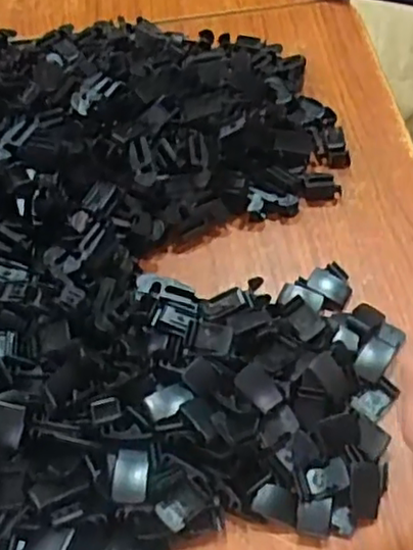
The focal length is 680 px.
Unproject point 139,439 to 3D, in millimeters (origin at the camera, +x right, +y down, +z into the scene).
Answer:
(-25, 62, 269)

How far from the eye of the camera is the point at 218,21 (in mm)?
450

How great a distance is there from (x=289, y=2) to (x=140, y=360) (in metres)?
0.286

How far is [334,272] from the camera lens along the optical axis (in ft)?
1.056

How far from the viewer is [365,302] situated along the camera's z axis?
317 mm

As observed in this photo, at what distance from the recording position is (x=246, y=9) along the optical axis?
1.476 feet

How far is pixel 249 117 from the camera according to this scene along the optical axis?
1.134 feet

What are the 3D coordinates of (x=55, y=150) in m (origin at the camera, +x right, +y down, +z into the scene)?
(-0.074, -0.062, 0.334)

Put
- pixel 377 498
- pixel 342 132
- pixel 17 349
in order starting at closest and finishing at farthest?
pixel 377 498, pixel 17 349, pixel 342 132

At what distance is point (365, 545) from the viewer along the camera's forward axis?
0.260m

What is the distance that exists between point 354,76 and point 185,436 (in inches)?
9.57

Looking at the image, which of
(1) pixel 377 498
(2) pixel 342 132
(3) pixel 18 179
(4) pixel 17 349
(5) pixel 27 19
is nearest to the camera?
(1) pixel 377 498

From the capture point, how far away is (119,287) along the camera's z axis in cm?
31.8

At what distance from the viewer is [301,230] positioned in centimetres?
34.5

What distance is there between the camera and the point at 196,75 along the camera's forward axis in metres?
0.372

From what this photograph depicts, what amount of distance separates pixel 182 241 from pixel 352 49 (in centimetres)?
17.5

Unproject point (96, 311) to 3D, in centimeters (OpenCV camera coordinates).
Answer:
(-4.8, 1.6, 30.4)

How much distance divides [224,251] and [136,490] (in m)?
0.121

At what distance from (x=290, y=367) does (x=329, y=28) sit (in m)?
0.246

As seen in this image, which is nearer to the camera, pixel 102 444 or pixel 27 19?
pixel 102 444

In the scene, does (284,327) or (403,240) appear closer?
(284,327)

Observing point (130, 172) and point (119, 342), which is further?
point (130, 172)

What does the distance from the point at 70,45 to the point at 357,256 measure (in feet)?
0.783
